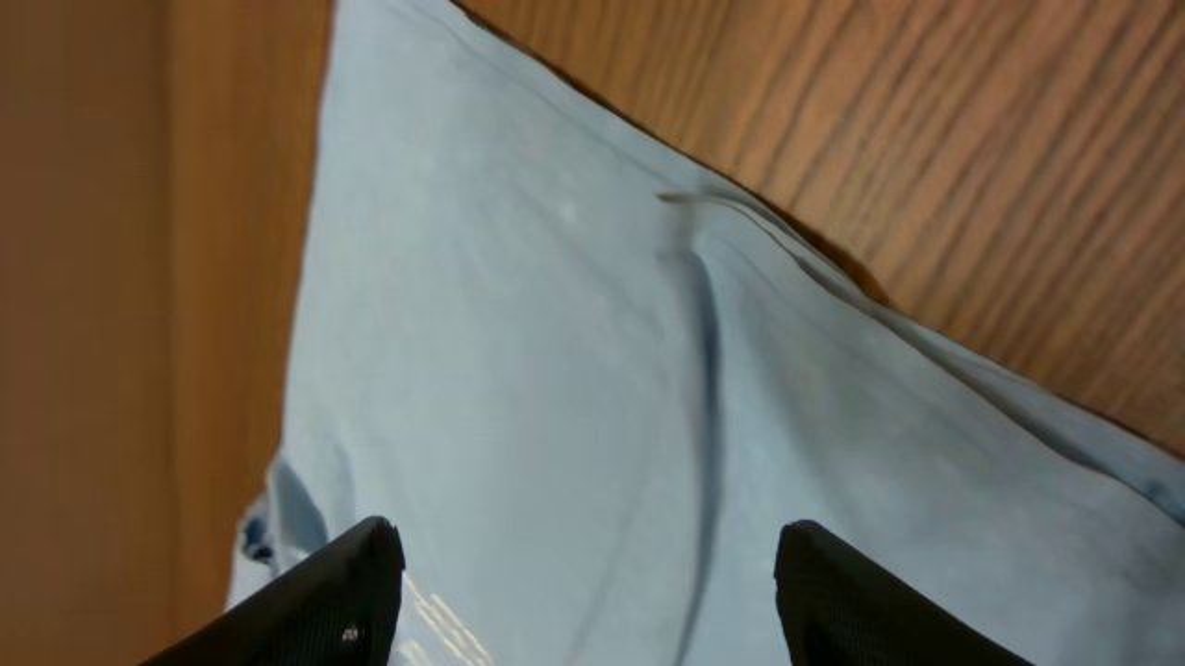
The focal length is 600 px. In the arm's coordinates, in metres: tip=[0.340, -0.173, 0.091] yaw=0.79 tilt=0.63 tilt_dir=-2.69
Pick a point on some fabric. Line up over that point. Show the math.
Fabric: pixel (606, 387)
Going straight down, the gripper lands at: (784, 386)
Offset right in the image ≈ -0.062 m
Offset up in the image ≈ -0.013 m
Image right, in the arm's axes = (cos(yaw), sin(yaw)) = (cos(0.79), sin(0.79)) = (0.704, 0.710)
Image up, in the arm's axes = (-sin(yaw), cos(yaw)) = (-0.710, 0.704)
Move = offset right × image right + offset up × image up = -0.062 × (0.704, 0.710) + (-0.013) × (-0.710, 0.704) = (-0.034, -0.053) m
Target = tip + move = (0.340, -0.173) + (-0.034, -0.053) = (0.306, -0.226) m
Length of the move = √((-0.034)² + (-0.053)²) = 0.063 m
Already lined up (within 0.02 m)? 0.063 ≥ 0.02, so no
